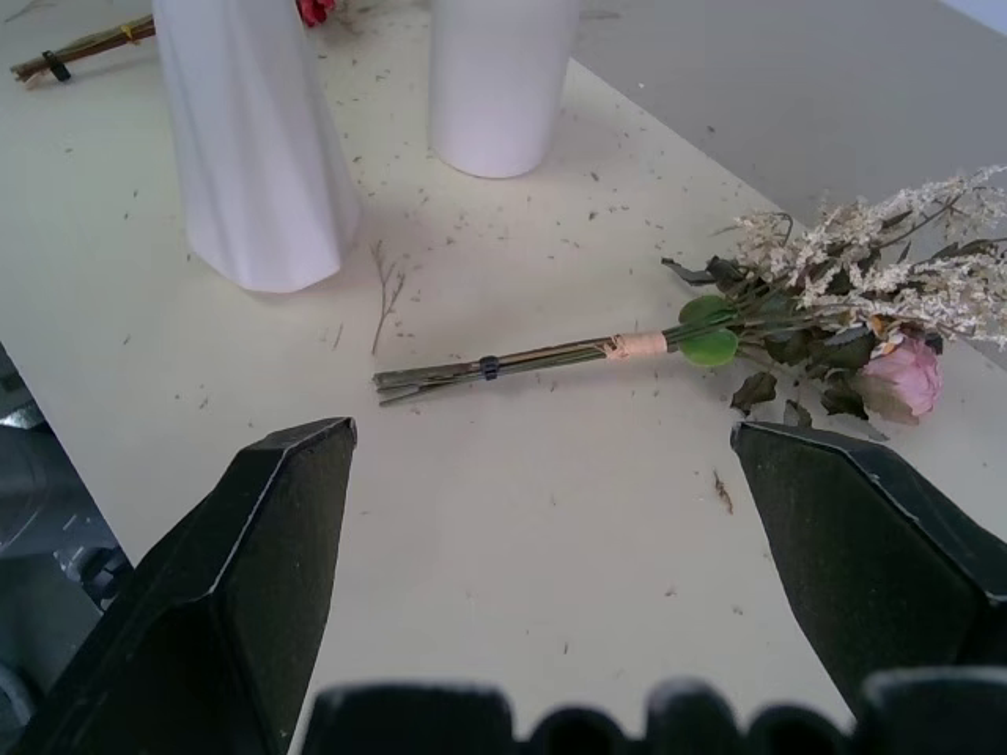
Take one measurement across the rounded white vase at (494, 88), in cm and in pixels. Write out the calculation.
Physical size ≈ 7.2 cm
Edge pixels: (430, 88), (560, 88)
Size in the image = 560 - 430 = 130 px
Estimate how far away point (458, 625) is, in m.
0.232
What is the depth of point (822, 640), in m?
0.081
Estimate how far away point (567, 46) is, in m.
0.320
